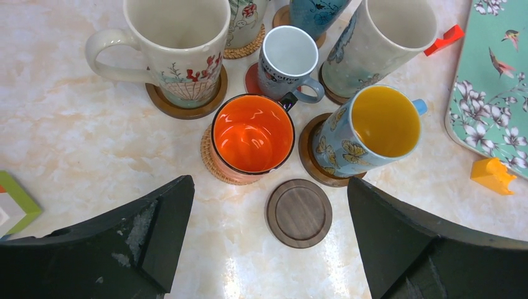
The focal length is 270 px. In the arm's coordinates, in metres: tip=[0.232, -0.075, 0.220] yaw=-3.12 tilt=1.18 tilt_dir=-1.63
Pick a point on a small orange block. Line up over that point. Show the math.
Small orange block: at (490, 174)
Going straight down, the gripper lands at: (237, 212)
Error right in the picture ≈ 0.381 m
Error up in the picture ≈ 0.060 m
Picture right, in the arm's axes = (cos(yaw), sin(yaw)) = (cos(-3.12), sin(-3.12)) = (-1.000, -0.022)
Picture up, in the arm's axes = (-sin(yaw), cos(yaw)) = (0.022, -1.000)
Move = error right × picture right + error up × picture up = 0.381 × (-1.000, -0.022) + 0.060 × (0.022, -1.000) = (-0.380, -0.068) m
New position = tip + move = (0.232, -0.075) + (-0.380, -0.068) = (-0.148, -0.143) m
Length of the move = √((-0.380)² + (-0.068)²) = 0.386 m
Lined up before moving (within 0.02 m)? 0.386 ≥ 0.02, so no
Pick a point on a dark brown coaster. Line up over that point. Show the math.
Dark brown coaster: at (299, 208)
Going straight down, the gripper lands at: (237, 212)
Error right in the picture ≈ 0.082 m
Error up in the picture ≈ 0.006 m
Picture right, in the arm's axes = (cos(yaw), sin(yaw)) = (cos(-3.12), sin(-3.12)) = (-1.000, -0.022)
Picture up, in the arm's axes = (-sin(yaw), cos(yaw)) = (0.022, -1.000)
Move = error right × picture right + error up × picture up = 0.082 × (-1.000, -0.022) + 0.006 × (0.022, -1.000) = (-0.082, -0.008) m
New position = tip + move = (0.232, -0.075) + (-0.082, -0.008) = (0.150, -0.083) m
Length of the move = √((-0.082)² + (-0.008)²) = 0.082 m
Lined up before moving (within 0.02 m)? 0.082 ≥ 0.02, so no
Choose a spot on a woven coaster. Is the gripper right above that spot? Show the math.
Woven coaster: at (231, 53)
Going straight down, the gripper lands at: (237, 212)
Error right in the picture ≈ -0.017 m
Error up in the picture ≈ 0.227 m
Picture right, in the arm's axes = (cos(yaw), sin(yaw)) = (cos(-3.12), sin(-3.12)) = (-1.000, -0.022)
Picture up, in the arm's axes = (-sin(yaw), cos(yaw)) = (0.022, -1.000)
Move = error right × picture right + error up × picture up = -0.017 × (-1.000, -0.022) + 0.227 × (0.022, -1.000) = (0.022, -0.227) m
New position = tip + move = (0.232, -0.075) + (0.022, -0.227) = (0.254, -0.302) m
Length of the move = √(0.022² + (-0.227)²) = 0.228 m
Lined up (within 0.02 m)? 0.228 ≥ 0.02, so no
